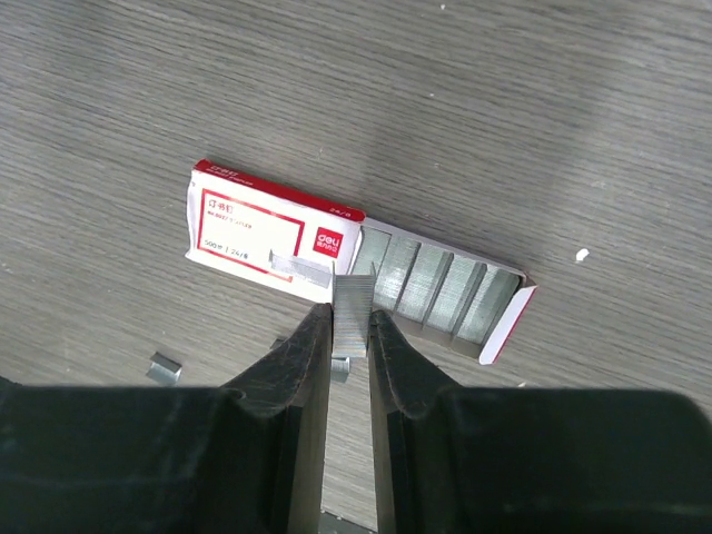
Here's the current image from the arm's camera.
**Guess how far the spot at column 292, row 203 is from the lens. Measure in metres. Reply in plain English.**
The z-distance from the camera to the spot at column 292, row 203 is 0.161 m.

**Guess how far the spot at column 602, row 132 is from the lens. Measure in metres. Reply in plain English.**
The z-distance from the camera to the spot at column 602, row 132 is 0.139 m.

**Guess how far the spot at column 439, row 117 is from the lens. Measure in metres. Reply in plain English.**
The z-distance from the camera to the spot at column 439, row 117 is 0.148 m.

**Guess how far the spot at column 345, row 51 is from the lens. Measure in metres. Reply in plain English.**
The z-distance from the camera to the spot at column 345, row 51 is 0.146 m.

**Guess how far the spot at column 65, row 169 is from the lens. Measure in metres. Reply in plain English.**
The z-distance from the camera to the spot at column 65, row 169 is 0.192 m.

